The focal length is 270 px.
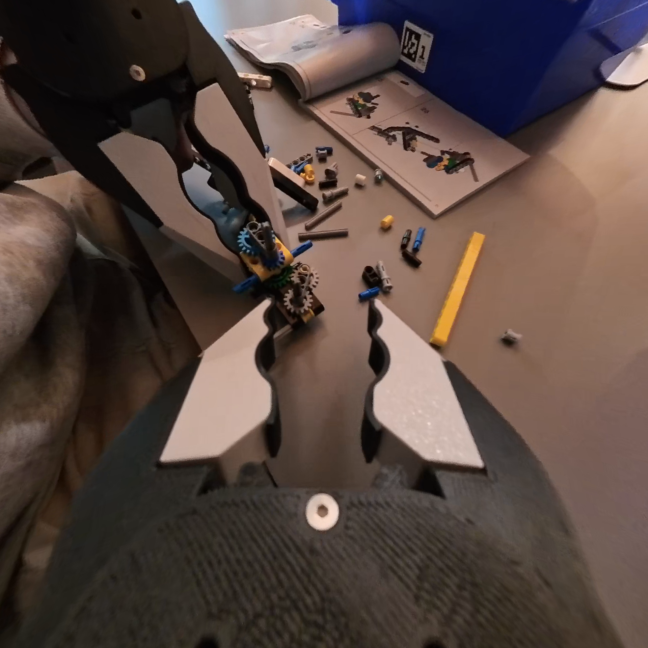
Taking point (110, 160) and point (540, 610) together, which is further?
point (110, 160)

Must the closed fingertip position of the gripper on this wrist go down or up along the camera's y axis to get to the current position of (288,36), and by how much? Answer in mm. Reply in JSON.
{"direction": "up", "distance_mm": 344}

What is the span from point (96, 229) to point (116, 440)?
253 mm

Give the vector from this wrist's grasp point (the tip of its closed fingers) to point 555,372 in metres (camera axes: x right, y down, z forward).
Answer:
(0.144, 0.045, 0.017)

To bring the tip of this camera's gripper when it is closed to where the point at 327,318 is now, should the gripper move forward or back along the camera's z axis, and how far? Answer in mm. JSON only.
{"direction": "forward", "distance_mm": 31}

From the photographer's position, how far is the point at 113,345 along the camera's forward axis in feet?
0.70

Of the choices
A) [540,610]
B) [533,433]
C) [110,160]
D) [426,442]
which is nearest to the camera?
[540,610]

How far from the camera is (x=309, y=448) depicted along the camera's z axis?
0.15 meters

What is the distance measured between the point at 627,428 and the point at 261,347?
0.697 ft

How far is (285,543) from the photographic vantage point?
0.05m

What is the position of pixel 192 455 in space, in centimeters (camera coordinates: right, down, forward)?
(-3.0, 3.0, 6.3)

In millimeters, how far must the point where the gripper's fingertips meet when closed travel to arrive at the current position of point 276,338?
39

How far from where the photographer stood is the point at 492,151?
25.5 cm

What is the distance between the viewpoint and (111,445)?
0.212 ft

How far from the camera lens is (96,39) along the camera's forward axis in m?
0.12

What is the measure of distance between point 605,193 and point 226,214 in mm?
327

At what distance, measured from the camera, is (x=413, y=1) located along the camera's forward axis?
25.8cm

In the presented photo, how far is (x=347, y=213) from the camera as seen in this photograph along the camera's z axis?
0.22 meters

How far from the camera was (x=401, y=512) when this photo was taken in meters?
0.05

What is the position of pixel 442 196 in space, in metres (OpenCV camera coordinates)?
(0.100, -0.108, 0.229)

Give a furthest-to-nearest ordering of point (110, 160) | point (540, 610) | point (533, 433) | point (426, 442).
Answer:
point (533, 433) > point (110, 160) > point (426, 442) > point (540, 610)

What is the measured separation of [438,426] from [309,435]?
0.10 m

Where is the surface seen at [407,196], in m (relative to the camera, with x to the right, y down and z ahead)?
(0.071, -0.109, 0.232)

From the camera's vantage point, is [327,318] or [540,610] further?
[327,318]

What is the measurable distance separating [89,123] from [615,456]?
0.31m

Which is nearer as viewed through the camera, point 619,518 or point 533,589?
point 533,589

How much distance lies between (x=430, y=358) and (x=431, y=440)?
0.03 metres
